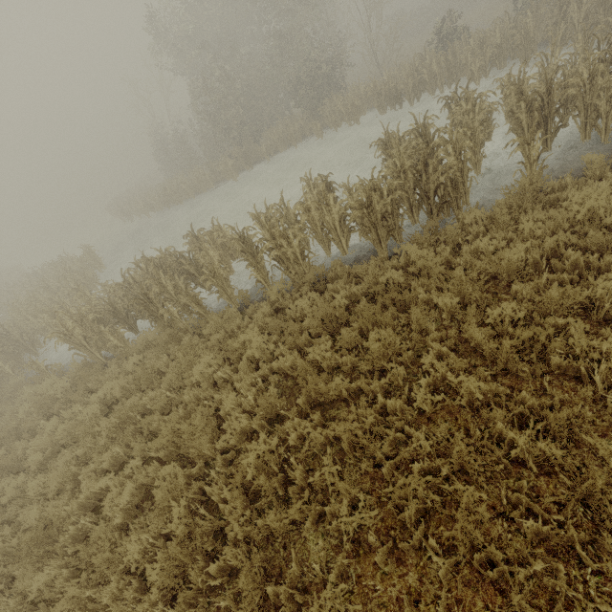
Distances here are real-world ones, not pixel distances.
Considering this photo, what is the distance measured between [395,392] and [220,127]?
25.6 meters

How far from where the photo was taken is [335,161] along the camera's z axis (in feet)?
52.9

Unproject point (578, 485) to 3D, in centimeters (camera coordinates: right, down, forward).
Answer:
(275, 181, 310)

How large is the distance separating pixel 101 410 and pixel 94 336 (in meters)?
3.05

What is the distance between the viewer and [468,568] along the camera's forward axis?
3.12 m

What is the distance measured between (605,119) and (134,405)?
1256cm

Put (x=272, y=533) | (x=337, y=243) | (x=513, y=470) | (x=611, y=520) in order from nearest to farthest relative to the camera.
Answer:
(x=611, y=520), (x=513, y=470), (x=272, y=533), (x=337, y=243)

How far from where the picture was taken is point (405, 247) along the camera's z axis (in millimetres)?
6656

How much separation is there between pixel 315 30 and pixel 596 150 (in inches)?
936

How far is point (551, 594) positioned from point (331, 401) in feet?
10.6

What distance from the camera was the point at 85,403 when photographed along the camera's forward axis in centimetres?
868

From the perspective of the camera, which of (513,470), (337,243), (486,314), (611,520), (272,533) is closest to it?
(611,520)

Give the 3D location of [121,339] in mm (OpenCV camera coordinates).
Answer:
(-5466, 1008, 9086)

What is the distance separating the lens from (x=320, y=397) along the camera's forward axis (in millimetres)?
5176

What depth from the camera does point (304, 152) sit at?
806 inches

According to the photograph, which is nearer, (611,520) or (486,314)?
(611,520)

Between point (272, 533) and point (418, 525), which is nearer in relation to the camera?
point (418, 525)

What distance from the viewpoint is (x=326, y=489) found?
4.24m

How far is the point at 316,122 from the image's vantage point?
823 inches

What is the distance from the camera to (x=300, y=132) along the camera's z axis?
23953 mm

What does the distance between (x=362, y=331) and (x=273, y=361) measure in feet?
6.27

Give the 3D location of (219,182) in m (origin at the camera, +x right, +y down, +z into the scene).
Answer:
(-7.31, -10.46, 25.86)

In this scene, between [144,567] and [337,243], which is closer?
[144,567]
